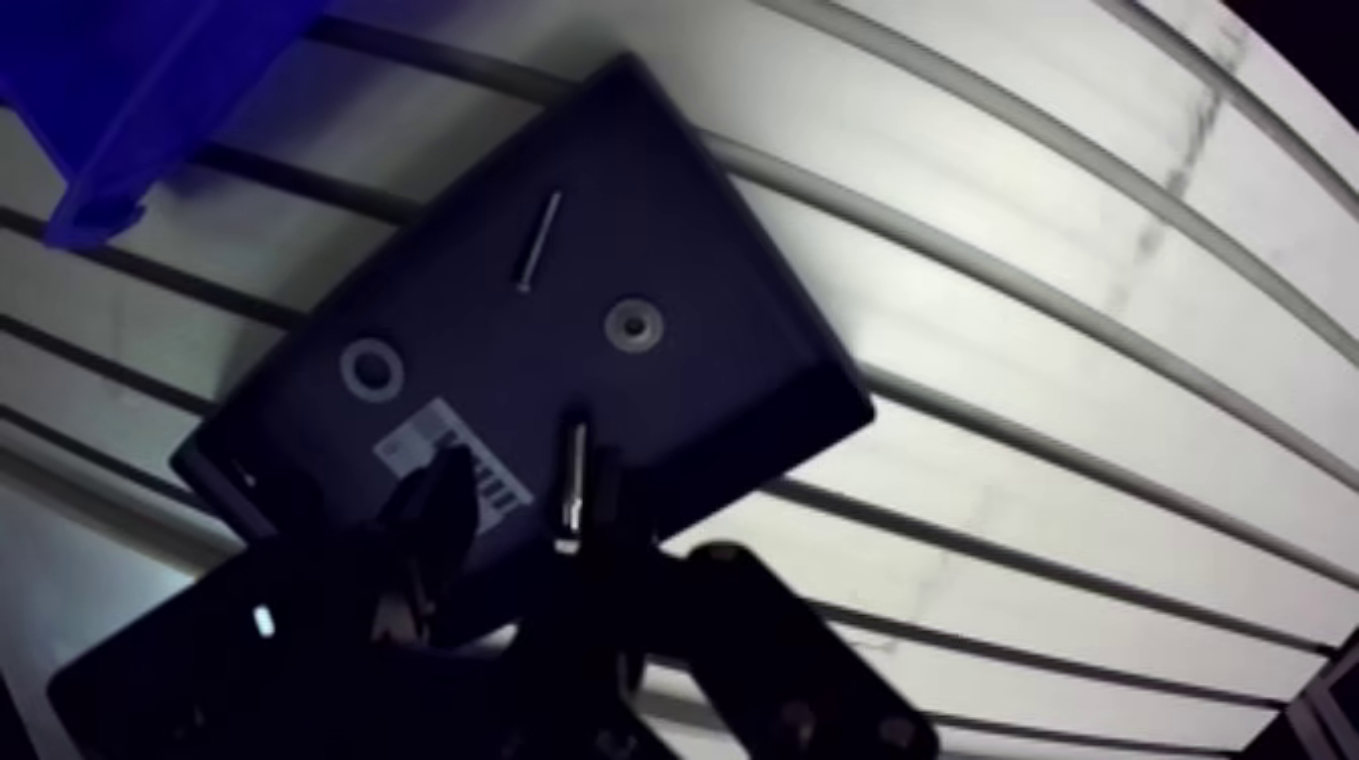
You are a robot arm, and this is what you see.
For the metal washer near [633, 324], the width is 1.7 cm.
